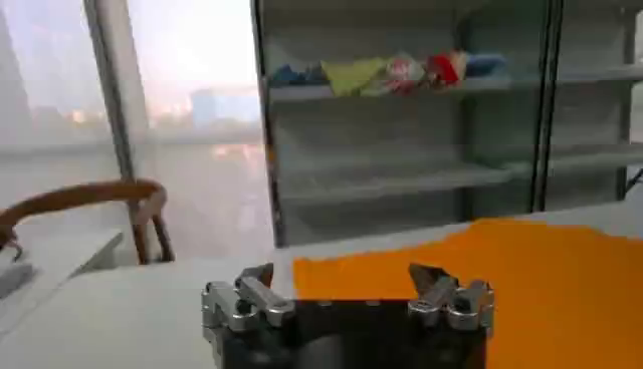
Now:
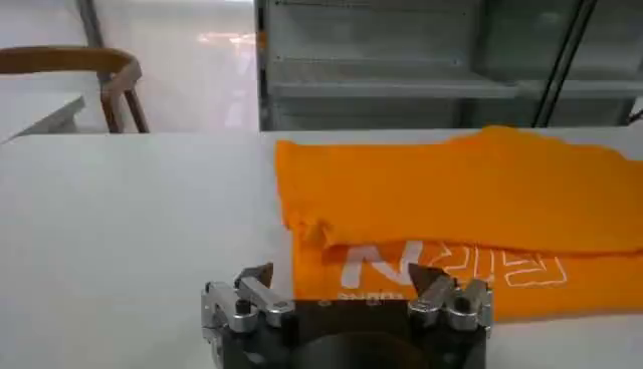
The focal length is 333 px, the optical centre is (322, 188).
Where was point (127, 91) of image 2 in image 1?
[154, 216]
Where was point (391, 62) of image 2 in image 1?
[389, 161]
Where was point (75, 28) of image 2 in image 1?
[112, 166]
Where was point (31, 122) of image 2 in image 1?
[79, 264]
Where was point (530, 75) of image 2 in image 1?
[518, 157]
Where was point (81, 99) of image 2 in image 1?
[121, 235]
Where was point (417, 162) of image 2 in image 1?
hidden
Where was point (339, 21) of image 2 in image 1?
[337, 134]
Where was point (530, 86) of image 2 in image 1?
[521, 168]
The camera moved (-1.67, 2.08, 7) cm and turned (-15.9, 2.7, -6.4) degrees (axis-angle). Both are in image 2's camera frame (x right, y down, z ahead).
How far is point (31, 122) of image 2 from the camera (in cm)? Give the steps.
Match in image 1: (79, 264)
Lens distortion: small
With the camera's turn undone = (79, 264) rotated by (15.9, -2.7, 6.4) degrees = (56, 143)
Disparity in x = 56 - 31 = 25 px
Pixels from centre = 56 - 322 = -266 px
Depth = (focal length · move right - pixels from centre · move ahead) / disparity = (333 · (-1.67) - (-266) · 7) / 25 = (-556.11 - (-1862)) / 25 = 1305.89 / 25 = 52.2 cm
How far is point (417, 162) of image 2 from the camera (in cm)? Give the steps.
Match in image 1: hidden, so can't triangulate
Depth by eye ≈ 45.5 cm
